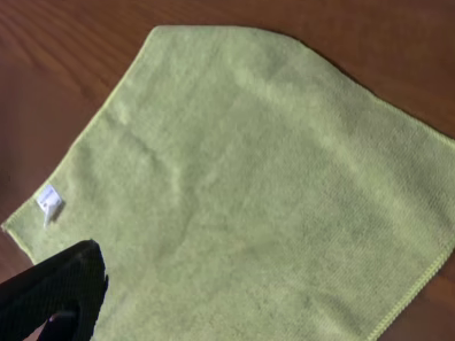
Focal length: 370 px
> how much to nudge the hand left or right for the lime-green cloth near (274, 201)
[cm] Just the number. Positive means right.
-0.5
> What forward advance puts the fingertips level with the lime-green cloth near (274, 201)? [cm] Just the number.
16.5
> Should the hand be moved left or right to match up with the small white tag near (48, 198)?
left
> Distance from the jaw tips to the small white tag near (48, 198) along the approach axis? [cm] Just the number.
22.1
